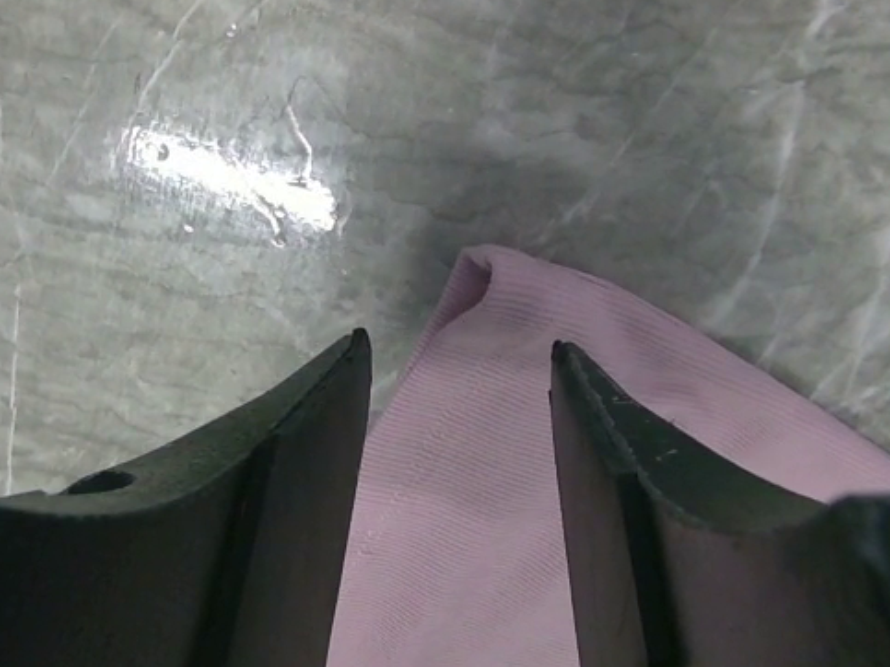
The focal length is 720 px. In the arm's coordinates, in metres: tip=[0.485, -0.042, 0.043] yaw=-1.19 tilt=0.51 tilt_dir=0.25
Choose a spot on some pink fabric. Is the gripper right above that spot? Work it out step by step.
Pink fabric: at (456, 603)
Spot straight below the gripper: (456, 299)
Gap right in the image ~ 0.000 m
Gap up in the image ~ -0.103 m
Image right, in the arm's axes = (cos(yaw), sin(yaw)) = (cos(-1.19), sin(-1.19)) = (0.372, -0.928)
Image up, in the arm's axes = (-sin(yaw), cos(yaw)) = (0.928, 0.372)
Move = gap right * image right + gap up * image up = 0.000 * (0.372, -0.928) + (-0.103) * (0.928, 0.372) = (-0.096, -0.038) m
New position = tip + move = (0.485, -0.042) + (-0.096, -0.038) = (0.389, -0.080) m
Distance to move = sqrt((-0.096)**2 + (-0.038)**2) = 0.103 m
Lined up (within 0.02 m)? 0.103 >= 0.02, so no
